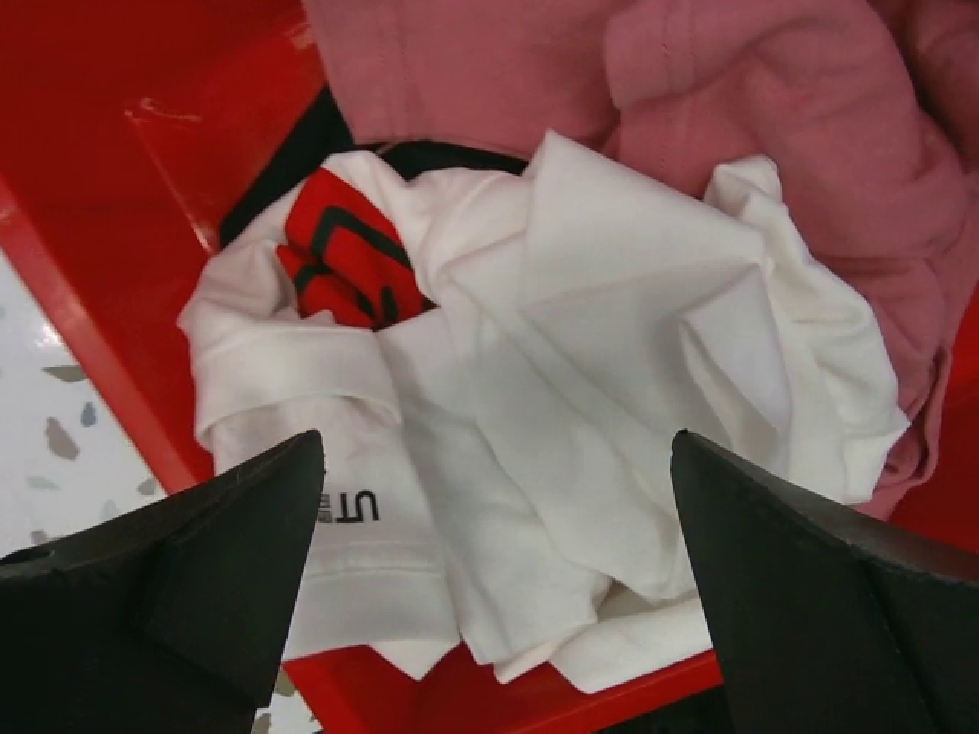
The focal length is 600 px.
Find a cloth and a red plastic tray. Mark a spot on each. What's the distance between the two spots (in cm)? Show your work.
Cloth: pixel (536, 396), depth ≈ 19.4 cm
Red plastic tray: pixel (144, 110), depth ≈ 22.3 cm
Gap in the image plane ≈ 18.0 cm
Depth gap = 22.3 - 19.4 = 2.9 cm
Straight-line distance = √(gap in the image plane² + depth gap²) = √(18.0² + 2.9²) = 18.2 cm
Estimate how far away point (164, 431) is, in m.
0.181
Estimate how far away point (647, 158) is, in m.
0.180
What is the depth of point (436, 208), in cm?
19.8
